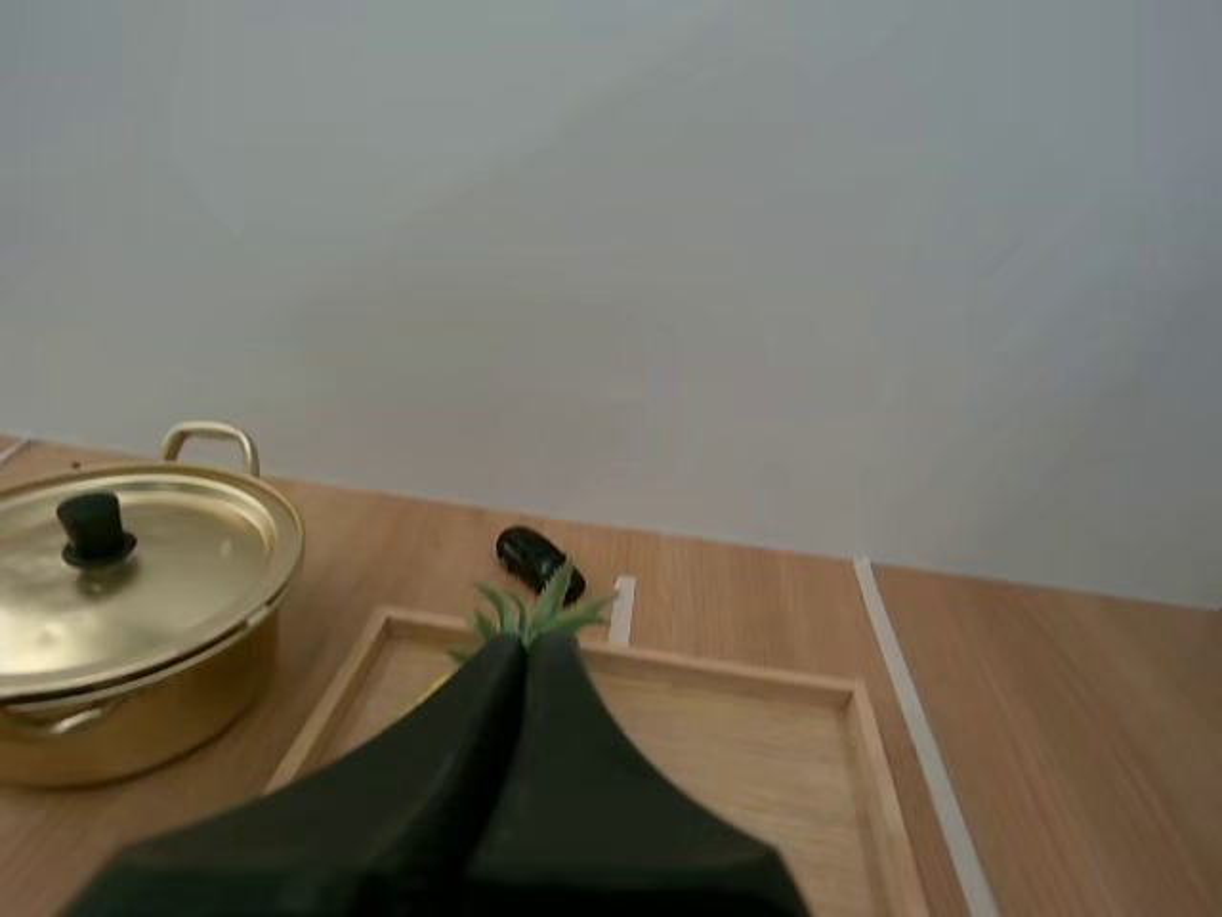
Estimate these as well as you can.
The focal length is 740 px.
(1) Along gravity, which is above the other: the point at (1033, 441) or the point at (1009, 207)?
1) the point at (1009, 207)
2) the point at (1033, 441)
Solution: 1)
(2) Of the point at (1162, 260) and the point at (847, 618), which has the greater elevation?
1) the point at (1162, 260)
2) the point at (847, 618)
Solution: 1)
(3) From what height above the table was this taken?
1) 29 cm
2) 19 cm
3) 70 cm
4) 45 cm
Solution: 1)
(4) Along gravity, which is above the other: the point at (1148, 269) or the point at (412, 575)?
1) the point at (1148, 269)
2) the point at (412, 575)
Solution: 1)
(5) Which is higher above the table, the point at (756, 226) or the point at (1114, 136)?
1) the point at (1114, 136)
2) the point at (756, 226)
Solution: 1)
